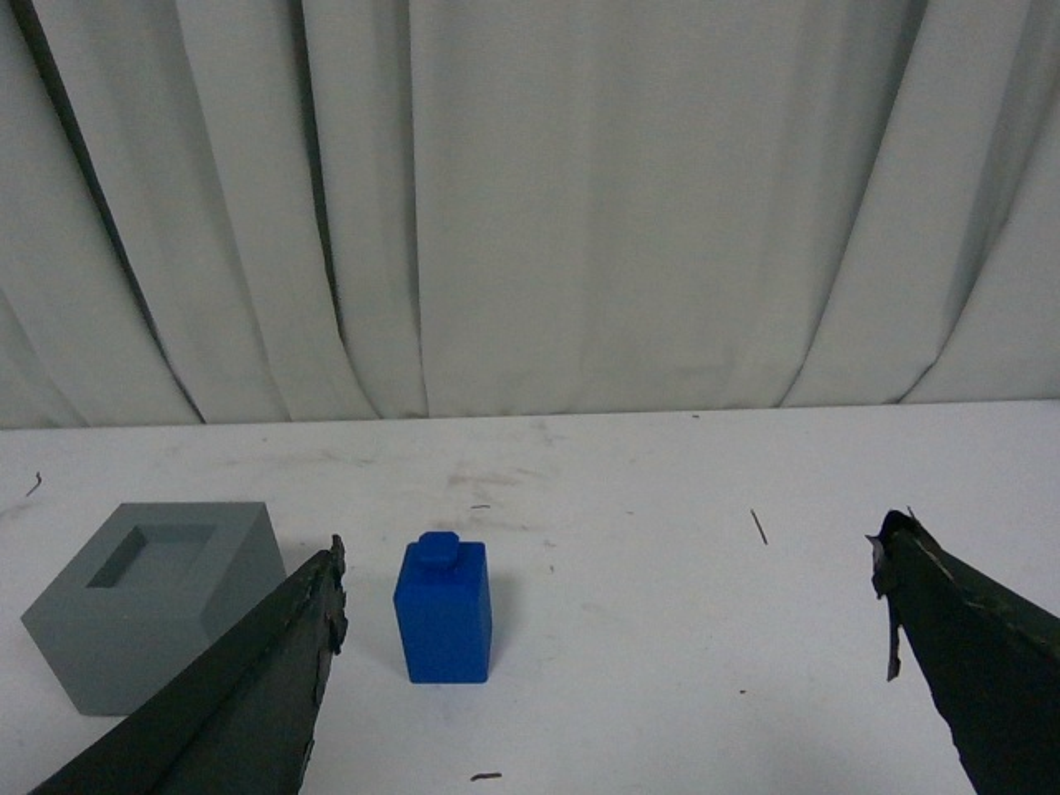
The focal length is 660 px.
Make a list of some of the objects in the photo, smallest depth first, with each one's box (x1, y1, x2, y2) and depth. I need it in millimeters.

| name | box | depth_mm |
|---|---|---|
| gray box | [22, 504, 285, 716] | 338 |
| blue carton | [394, 532, 492, 684] | 344 |

